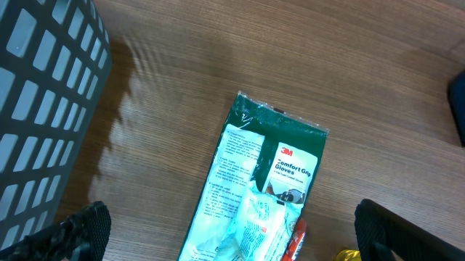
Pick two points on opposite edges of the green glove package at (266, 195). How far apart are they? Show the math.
Real size ≈ 12.6 cm
Edges: (207, 175), (302, 207)
Size in pixels = √((302 − 207)² + (207 − 175)²) = 100 px
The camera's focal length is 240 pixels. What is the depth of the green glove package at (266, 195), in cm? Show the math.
Depth = focal length × real size ÷ size in pixels = 240 × 12.6 ÷ 100 = 30.2 cm
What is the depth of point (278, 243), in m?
0.26
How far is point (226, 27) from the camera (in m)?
0.33
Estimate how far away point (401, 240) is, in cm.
6.8
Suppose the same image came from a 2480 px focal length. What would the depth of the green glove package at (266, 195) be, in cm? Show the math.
Depth = focal length × real size ÷ size in pixels = 2480 × 12.6 ÷ 100 = 312.5 cm
